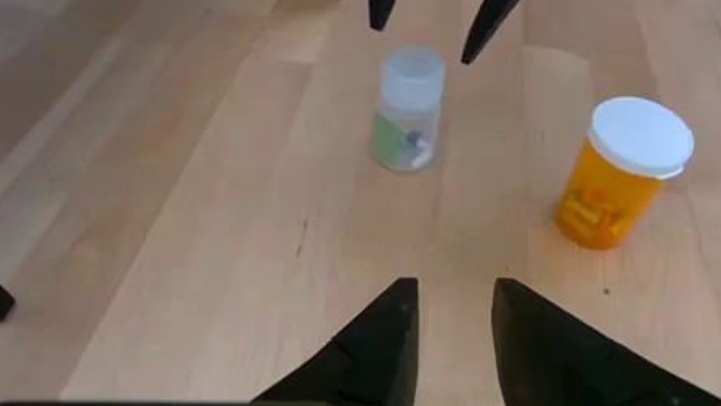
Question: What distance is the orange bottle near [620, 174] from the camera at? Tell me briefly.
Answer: The camera is 8.5 in from the orange bottle near [620, 174].

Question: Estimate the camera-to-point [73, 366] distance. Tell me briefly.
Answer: Depth: 8.5 in.

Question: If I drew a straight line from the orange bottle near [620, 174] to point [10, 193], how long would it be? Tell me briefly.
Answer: Roughly 11.5 in in a straight line.

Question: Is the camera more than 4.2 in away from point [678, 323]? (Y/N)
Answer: Y

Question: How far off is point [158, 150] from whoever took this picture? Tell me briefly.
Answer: Around 11.6 in.

